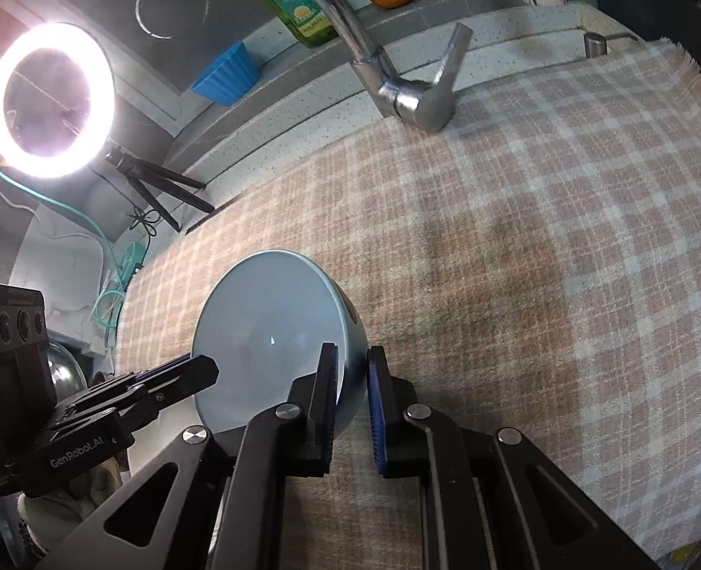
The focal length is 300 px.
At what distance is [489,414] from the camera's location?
147mm

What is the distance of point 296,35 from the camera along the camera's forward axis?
29.8 cm

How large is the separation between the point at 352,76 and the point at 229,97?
0.193m

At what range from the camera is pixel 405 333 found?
189 mm

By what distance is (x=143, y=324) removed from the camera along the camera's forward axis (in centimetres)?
38.9

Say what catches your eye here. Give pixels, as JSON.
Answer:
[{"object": "glowing ring light", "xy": [51, 101]}]

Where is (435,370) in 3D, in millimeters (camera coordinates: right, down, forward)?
(51, 52, 172)

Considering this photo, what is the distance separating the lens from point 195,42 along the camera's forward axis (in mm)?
346

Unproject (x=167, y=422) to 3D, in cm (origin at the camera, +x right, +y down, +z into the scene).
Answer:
(-20.4, 15.6, 26.4)

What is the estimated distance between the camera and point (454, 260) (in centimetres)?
18.8

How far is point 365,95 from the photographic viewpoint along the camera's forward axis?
35.6cm

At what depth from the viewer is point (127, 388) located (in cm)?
14.7

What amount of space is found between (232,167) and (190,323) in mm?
299

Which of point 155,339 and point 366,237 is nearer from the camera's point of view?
point 366,237

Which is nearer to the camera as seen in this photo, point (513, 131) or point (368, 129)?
point (513, 131)

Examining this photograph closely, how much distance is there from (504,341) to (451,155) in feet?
0.488

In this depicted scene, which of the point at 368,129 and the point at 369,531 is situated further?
the point at 368,129

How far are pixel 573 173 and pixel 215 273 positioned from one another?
357mm
